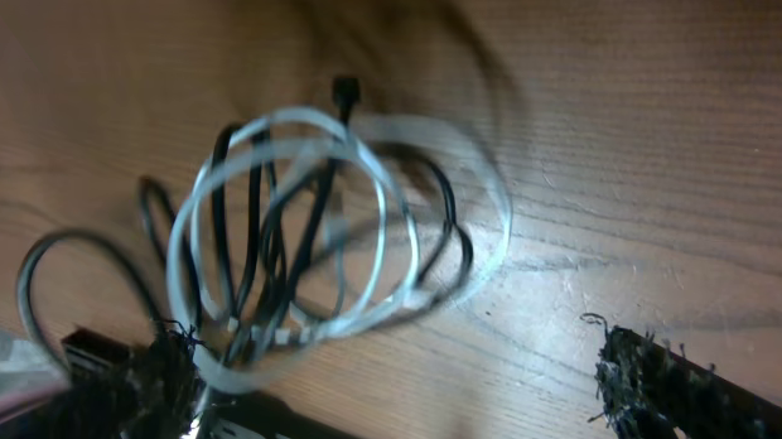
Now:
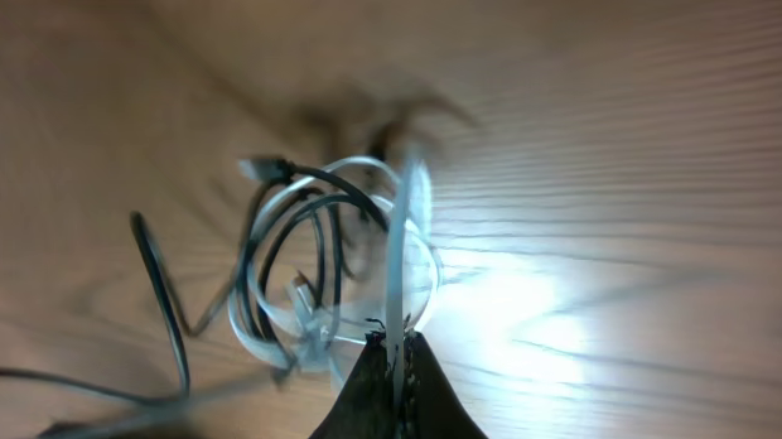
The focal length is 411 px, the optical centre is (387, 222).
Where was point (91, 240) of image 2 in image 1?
[149, 148]
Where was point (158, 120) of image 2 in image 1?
[255, 20]
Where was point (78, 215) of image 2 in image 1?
[140, 118]
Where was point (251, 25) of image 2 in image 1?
out of view
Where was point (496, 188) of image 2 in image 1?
[662, 167]
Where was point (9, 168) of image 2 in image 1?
[71, 53]
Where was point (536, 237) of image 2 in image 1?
[695, 233]
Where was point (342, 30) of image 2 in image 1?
out of view
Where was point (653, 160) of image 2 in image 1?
out of view
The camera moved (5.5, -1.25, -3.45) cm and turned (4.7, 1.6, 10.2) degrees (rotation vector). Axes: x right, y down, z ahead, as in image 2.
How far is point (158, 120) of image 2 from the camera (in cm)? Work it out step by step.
In image 1: (255, 20)
Lens distortion: small
Without the rotation = (255, 20) rotated by (-4.7, -1.6, -10.2) degrees = (217, 85)
Disparity in x = 217 - 158 = 59 px
Pixels from centre = 217 - 387 = -170 px
Depth = (focal length * move right - pixels from centre * move ahead) / disparity = (411 * 5.5 - (-170) * (-3.45)) / 59 = (2260.5 - 586.5) / 59 = 1674 / 59 = 28.4 cm
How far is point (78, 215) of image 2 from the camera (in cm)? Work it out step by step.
In image 1: (140, 118)
Lens distortion: small
Without the rotation = (140, 118) rotated by (-4.7, -1.6, -10.2) degrees = (116, 198)
Disparity in x = 116 - 78 = 38 px
Pixels from centre = 116 - 387 = -271 px
Depth = (focal length * move right - pixels from centre * move ahead) / disparity = (411 * 5.5 - (-271) * (-3.45)) / 38 = (2260.5 - 934.95) / 38 = 1325.55 / 38 = 34.9 cm
